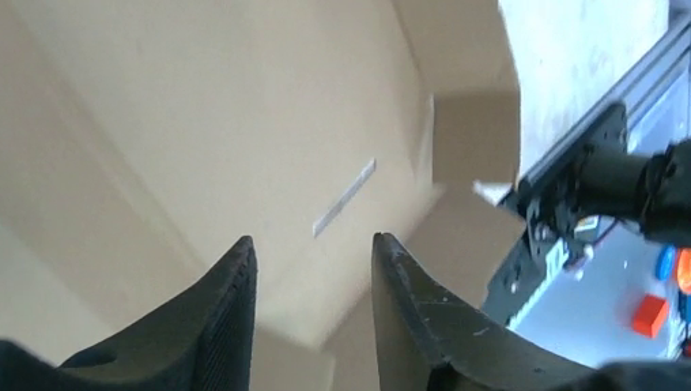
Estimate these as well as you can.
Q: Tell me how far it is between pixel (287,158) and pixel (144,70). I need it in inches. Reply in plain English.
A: The straight-line distance between pixel (287,158) and pixel (144,70) is 3.7 inches.
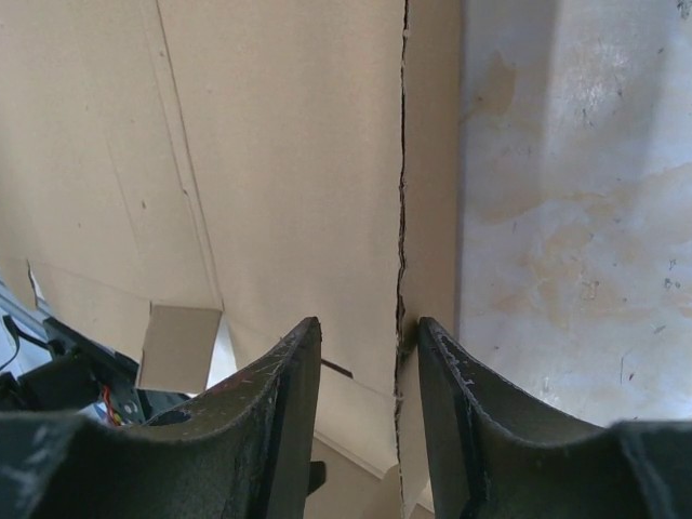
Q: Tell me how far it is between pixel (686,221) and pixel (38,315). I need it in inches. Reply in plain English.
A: The straight-line distance between pixel (686,221) and pixel (38,315) is 26.7 inches.
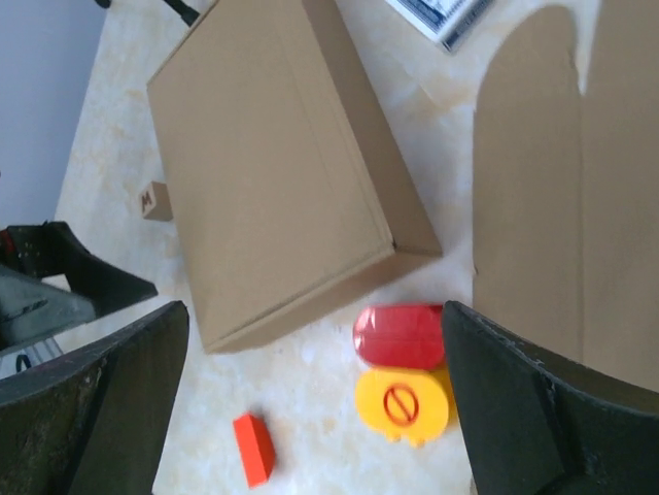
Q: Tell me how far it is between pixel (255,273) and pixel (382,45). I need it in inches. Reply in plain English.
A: The straight-line distance between pixel (255,273) and pixel (382,45) is 7.5 inches.
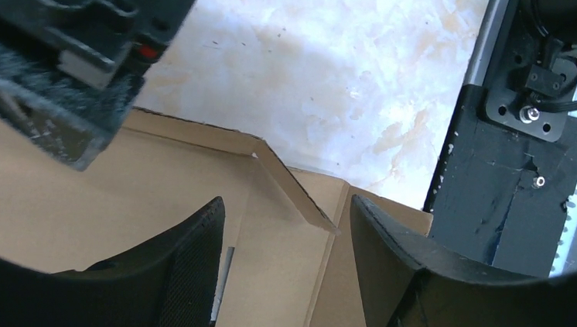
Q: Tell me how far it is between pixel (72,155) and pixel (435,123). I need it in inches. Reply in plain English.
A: The straight-line distance between pixel (72,155) and pixel (435,123) is 9.1 inches.
